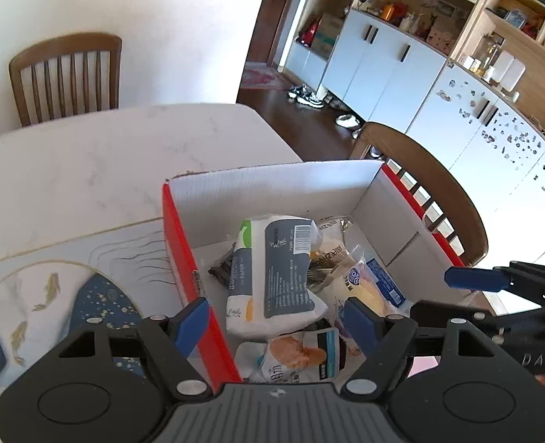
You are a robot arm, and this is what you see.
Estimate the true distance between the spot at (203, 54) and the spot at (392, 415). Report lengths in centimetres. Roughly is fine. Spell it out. One hundred twenty-eight centimetres
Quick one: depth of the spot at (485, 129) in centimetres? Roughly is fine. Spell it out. One hundred thirty centimetres
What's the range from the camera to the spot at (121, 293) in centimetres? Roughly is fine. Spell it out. Twenty-seven centimetres
